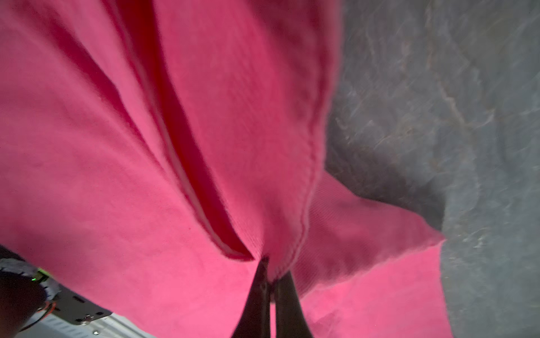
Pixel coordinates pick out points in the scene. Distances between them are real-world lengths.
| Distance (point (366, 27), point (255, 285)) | 11.1cm |
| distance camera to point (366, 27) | 8.1cm |
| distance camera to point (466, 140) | 15.3cm |
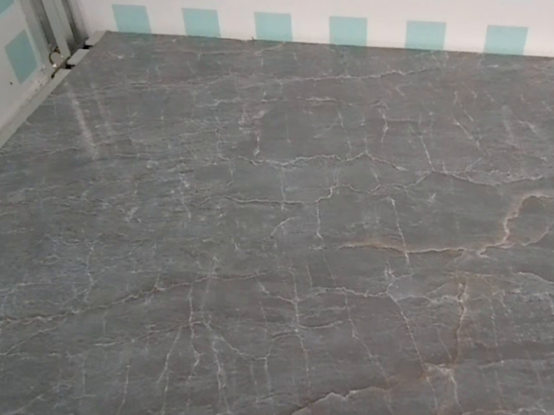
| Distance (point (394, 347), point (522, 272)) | 7.2cm |
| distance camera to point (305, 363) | 22.7cm |
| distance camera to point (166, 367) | 23.3cm |
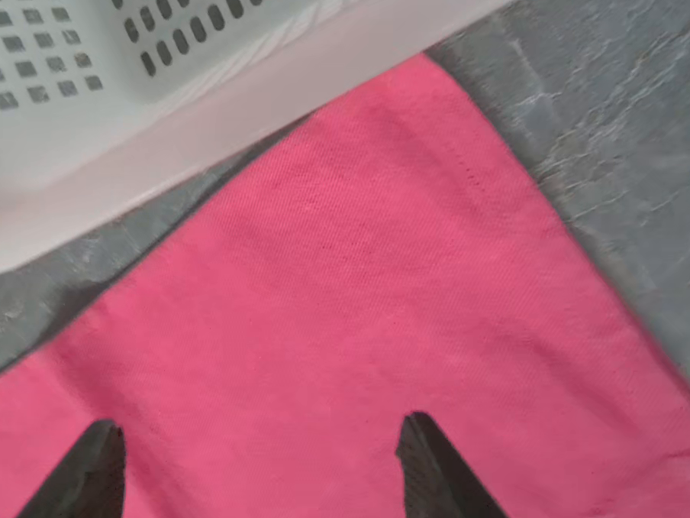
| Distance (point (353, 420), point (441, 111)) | 13.4cm |
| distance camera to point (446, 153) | 21.1cm |
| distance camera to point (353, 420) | 25.0cm |
